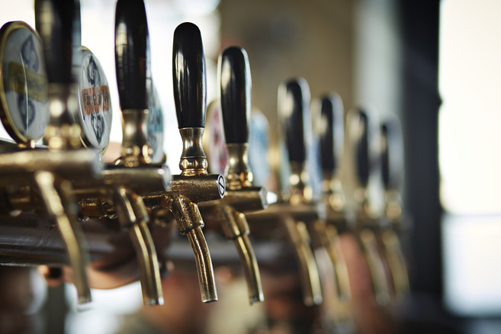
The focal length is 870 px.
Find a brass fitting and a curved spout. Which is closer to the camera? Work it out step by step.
Brass fitting: at (135, 138), depth ≈ 64.4 cm
Curved spout: at (66, 229), depth ≈ 57.6 cm
Depths: 57.6 < 64.4
Closer: curved spout
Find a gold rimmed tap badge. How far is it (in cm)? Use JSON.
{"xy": [21, 82], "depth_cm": 66.4}
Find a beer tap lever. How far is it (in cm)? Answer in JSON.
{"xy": [191, 153], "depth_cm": 69.6}
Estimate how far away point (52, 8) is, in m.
0.564
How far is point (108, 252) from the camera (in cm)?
79.9
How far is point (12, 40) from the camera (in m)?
0.656
